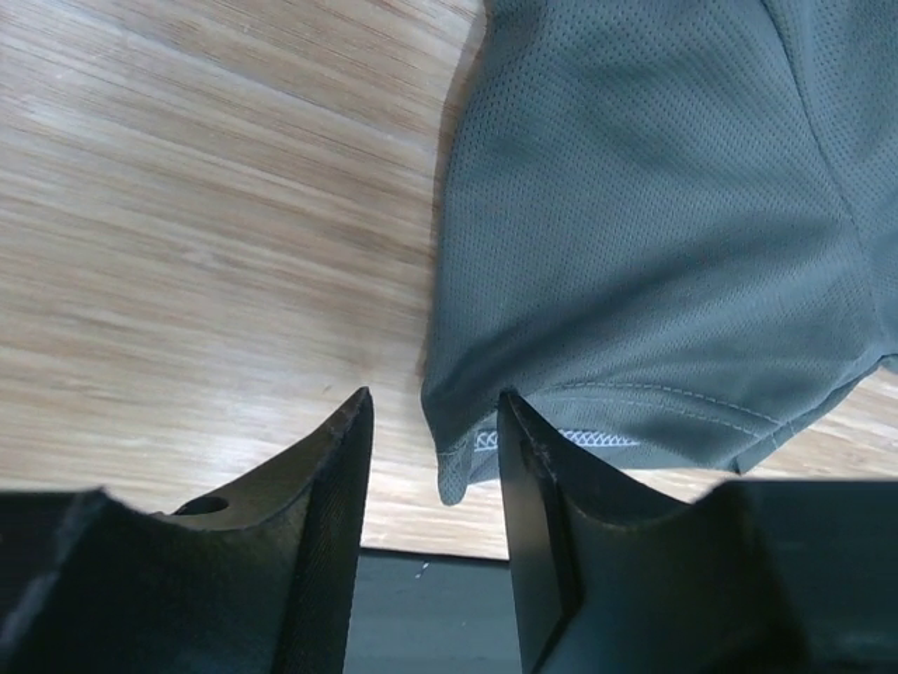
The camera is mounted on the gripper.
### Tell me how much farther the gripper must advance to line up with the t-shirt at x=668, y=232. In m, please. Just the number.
0.030

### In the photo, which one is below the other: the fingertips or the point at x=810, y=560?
the point at x=810, y=560

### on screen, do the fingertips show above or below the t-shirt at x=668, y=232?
below

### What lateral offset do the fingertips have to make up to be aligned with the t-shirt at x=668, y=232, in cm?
right by 6.0

